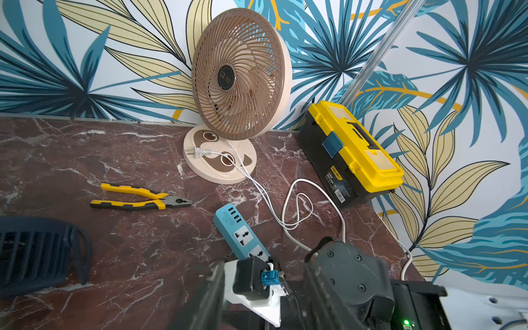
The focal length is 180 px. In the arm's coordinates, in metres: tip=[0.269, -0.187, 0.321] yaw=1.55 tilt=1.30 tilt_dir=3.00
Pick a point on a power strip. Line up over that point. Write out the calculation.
Power strip: at (243, 237)
Spot straight below the gripper: below the image
Gap right in the image ≈ 0.074 m
Gap up in the image ≈ 0.153 m
Image right, in the arm's axes = (cos(yaw), sin(yaw)) = (cos(1.55), sin(1.55)) = (0.021, 1.000)
Image up, in the arm's axes = (-sin(yaw), cos(yaw)) = (-1.000, 0.021)
Move = gap right × image right + gap up × image up = 0.074 × (0.021, 1.000) + 0.153 × (-1.000, 0.021) = (-0.151, 0.077) m
Target = tip + move = (0.269, -0.187) + (-0.151, 0.077) = (0.118, -0.110) m
Length of the move = √((-0.151)² + 0.077²) = 0.169 m
Lined up already (within 0.02 m)? 0.169 ≥ 0.02, so no
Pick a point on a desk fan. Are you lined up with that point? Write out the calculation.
Desk fan: at (236, 74)
Spot straight below the gripper: below the image
Gap right in the image ≈ -0.035 m
Gap up in the image ≈ 0.346 m
Image right, in the arm's axes = (cos(yaw), sin(yaw)) = (cos(1.55), sin(1.55)) = (0.021, 1.000)
Image up, in the arm's axes = (-sin(yaw), cos(yaw)) = (-1.000, 0.021)
Move = gap right × image right + gap up × image up = -0.035 × (0.021, 1.000) + 0.346 × (-1.000, 0.021) = (-0.347, -0.028) m
Target = tip + move = (0.269, -0.187) + (-0.347, -0.028) = (-0.078, -0.215) m
Length of the move = √((-0.347)² + (-0.028)²) = 0.348 m
Lined up (within 0.02 m)? 0.348 ≥ 0.02, so no
